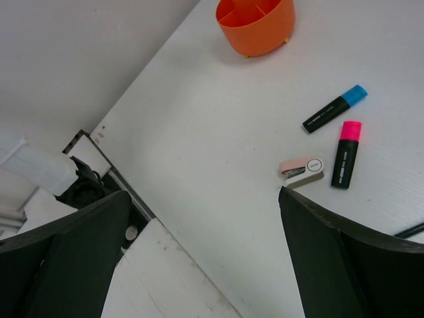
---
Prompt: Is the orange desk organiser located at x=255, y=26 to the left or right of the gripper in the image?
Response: Right

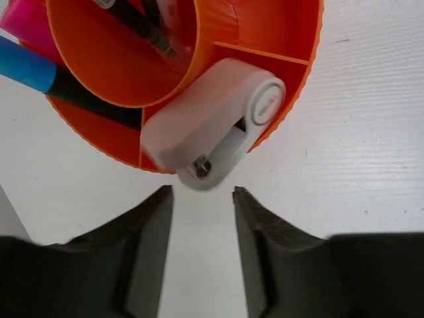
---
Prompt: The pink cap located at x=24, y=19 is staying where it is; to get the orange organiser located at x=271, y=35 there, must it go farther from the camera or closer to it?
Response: Closer

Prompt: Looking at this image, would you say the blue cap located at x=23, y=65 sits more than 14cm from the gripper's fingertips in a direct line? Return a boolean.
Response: False

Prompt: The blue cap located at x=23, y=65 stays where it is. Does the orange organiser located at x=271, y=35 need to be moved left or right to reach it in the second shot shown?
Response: Left

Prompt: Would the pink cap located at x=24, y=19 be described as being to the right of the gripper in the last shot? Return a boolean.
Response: False

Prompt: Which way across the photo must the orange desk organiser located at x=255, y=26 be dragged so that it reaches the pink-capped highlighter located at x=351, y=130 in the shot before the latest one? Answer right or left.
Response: Right

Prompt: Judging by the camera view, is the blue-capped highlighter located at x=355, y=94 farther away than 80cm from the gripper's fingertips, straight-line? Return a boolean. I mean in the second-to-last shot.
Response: False

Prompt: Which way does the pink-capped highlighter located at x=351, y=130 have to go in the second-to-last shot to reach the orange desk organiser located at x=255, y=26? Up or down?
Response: Up

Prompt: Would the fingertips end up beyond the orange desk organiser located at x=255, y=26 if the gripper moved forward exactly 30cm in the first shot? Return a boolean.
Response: False

